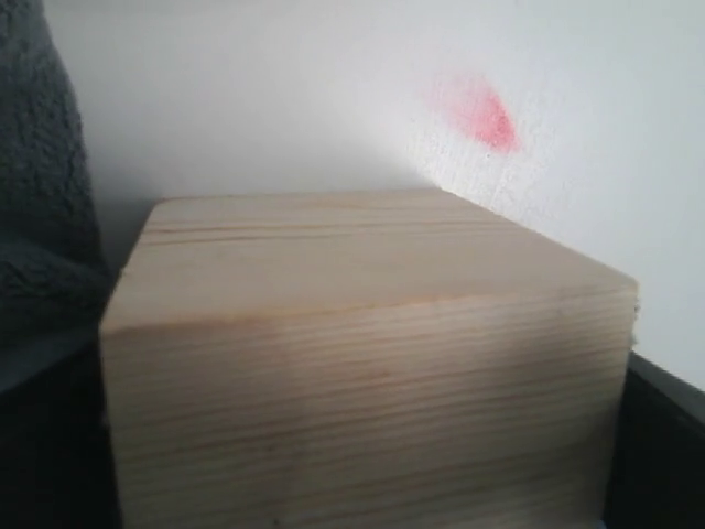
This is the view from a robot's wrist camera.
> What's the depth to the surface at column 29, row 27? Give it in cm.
12.0 cm
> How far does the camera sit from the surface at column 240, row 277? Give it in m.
0.081 m
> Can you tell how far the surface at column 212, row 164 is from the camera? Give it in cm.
14.2 cm
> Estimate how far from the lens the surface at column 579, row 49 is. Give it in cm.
15.9 cm
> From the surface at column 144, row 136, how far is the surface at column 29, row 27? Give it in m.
0.033 m
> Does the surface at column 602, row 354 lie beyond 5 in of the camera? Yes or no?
No
